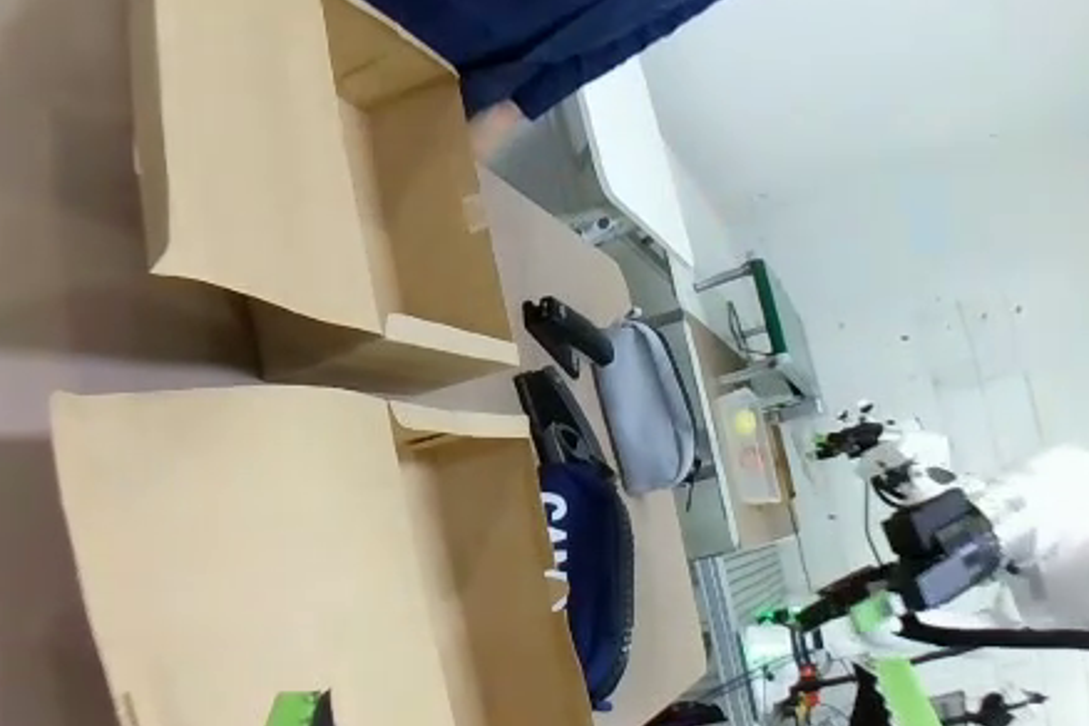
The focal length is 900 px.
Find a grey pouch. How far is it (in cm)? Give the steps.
Pixel: (647, 408)
Edges: (624, 322), (669, 487)
Apparent size = √((669 - 624)² + (487 - 322)²) = 171 px
Real size ≈ 22.2 cm
Depth = focal length × real size / apparent size = 900 × 22.2 / 171 = 116.8 cm
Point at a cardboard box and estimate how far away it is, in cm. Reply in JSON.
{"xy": [307, 160], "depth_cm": 42.9}
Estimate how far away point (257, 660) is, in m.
0.333
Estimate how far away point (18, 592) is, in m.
0.322
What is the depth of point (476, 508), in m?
0.658
